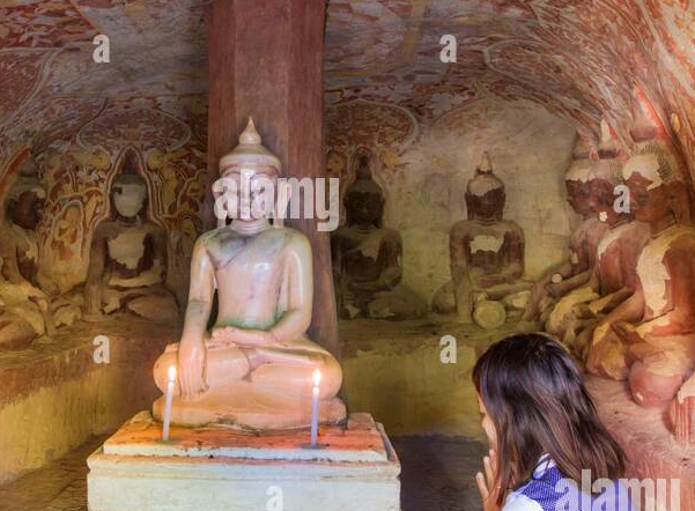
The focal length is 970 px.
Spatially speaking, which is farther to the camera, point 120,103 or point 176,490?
point 120,103

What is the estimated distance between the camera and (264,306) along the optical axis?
458cm

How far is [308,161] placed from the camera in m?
4.99

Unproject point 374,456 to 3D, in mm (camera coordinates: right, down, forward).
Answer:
(101, 793, 3839)

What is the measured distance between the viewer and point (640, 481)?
563 cm

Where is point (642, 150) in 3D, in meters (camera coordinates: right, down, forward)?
(2.07, -0.74, 7.00)

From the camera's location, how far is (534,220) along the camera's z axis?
33.1 feet

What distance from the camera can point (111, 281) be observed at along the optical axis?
9.94m

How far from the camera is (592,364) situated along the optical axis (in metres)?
7.36

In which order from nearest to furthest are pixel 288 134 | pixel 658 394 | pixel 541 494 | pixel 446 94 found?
pixel 541 494
pixel 288 134
pixel 658 394
pixel 446 94

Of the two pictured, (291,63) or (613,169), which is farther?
(613,169)

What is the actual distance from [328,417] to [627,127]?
13.1ft

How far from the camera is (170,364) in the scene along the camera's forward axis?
14.3 ft

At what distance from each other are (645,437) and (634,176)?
84.0 inches

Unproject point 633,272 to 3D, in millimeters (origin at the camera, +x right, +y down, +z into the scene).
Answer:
(2165, 127, 7553)

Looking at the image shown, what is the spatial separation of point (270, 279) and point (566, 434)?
250cm

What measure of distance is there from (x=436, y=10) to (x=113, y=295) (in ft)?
16.0

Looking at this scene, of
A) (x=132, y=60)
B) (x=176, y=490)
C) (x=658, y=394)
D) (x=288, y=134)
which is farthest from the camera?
(x=132, y=60)

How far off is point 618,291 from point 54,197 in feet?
17.7

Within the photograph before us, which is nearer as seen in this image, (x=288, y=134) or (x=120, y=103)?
(x=288, y=134)

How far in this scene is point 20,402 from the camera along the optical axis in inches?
300

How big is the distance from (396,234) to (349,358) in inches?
75.0

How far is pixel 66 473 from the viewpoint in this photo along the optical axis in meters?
7.60
